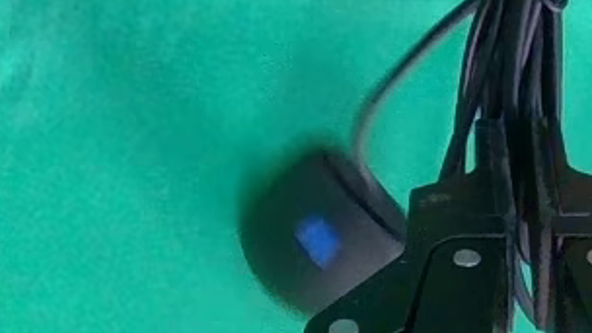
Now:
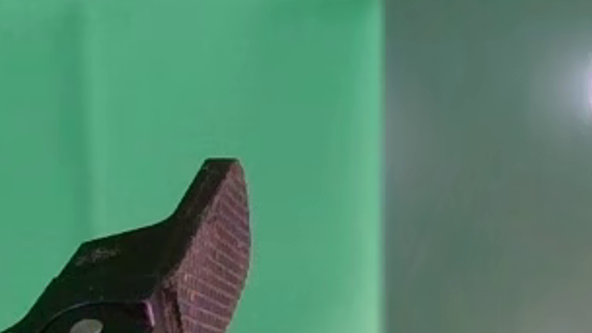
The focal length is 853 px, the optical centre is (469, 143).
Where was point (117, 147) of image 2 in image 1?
hidden
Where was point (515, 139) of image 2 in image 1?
out of view
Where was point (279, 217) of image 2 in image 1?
hidden
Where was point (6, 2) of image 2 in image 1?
[403, 10]
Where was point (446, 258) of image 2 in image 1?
out of view
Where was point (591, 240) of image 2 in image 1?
out of view
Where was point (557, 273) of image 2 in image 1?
out of view
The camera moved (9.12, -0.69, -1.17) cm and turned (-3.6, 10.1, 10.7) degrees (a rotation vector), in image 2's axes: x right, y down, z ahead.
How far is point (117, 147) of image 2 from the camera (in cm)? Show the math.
In image 1: hidden, so can't triangulate
Depth: about 38.6 cm
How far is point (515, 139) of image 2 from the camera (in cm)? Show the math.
In image 1: out of view, so can't triangulate
Depth: about 53.5 cm
